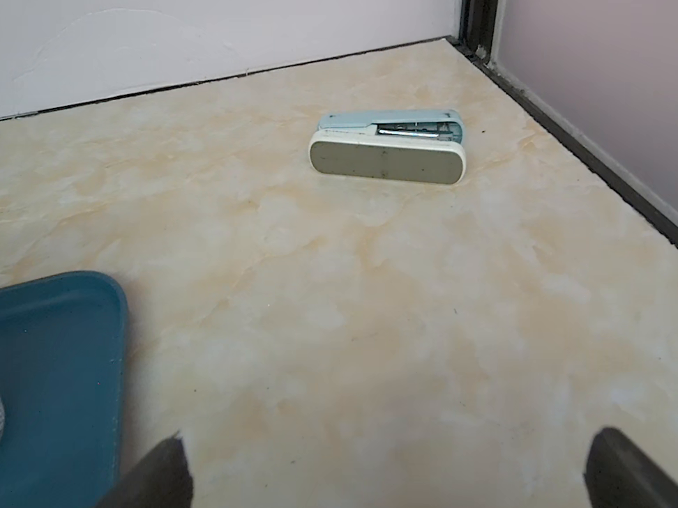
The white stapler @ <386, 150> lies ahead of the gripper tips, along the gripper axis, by 23.2 centimetres.
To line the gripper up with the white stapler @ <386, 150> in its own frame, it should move 0.6 centimetres left and 2.8 centimetres down.
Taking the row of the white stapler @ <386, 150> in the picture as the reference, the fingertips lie below it.
